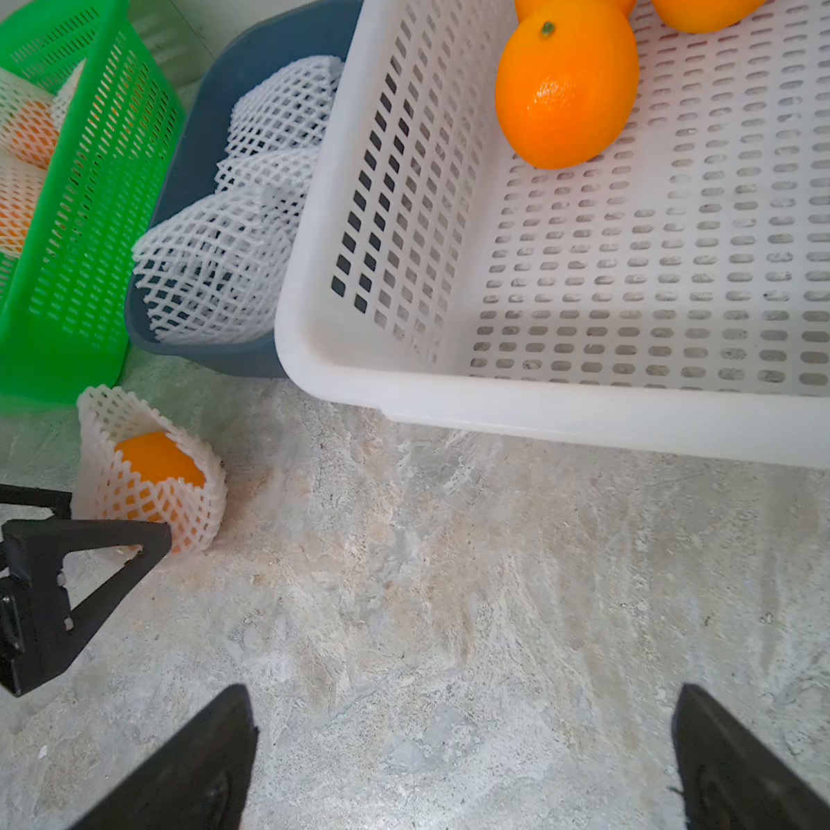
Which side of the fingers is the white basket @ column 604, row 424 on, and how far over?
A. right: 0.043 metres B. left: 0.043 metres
A
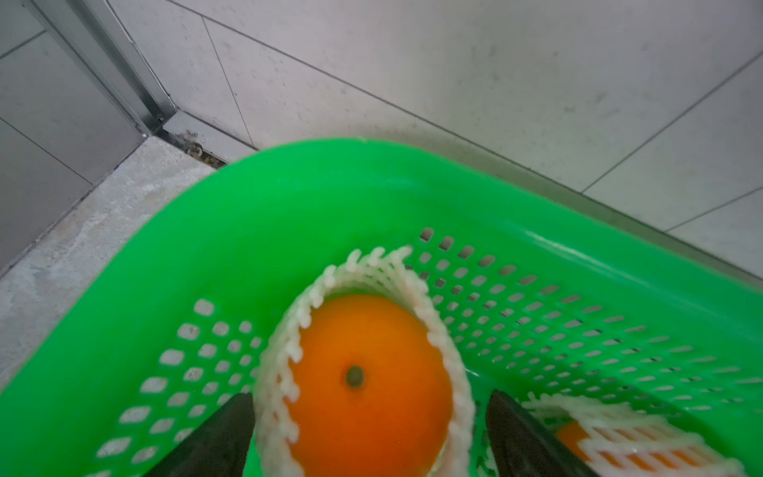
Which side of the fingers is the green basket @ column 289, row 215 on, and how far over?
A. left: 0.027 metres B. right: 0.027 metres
A
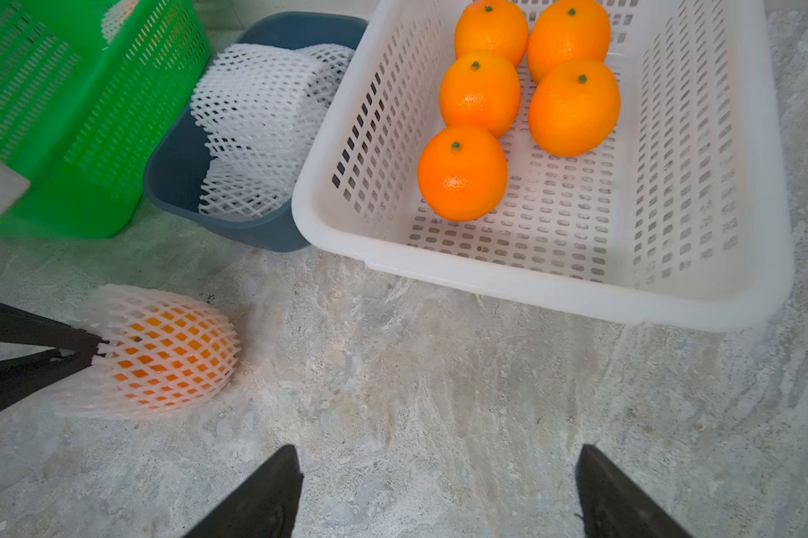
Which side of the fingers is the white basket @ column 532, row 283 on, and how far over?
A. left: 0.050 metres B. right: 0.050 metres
B
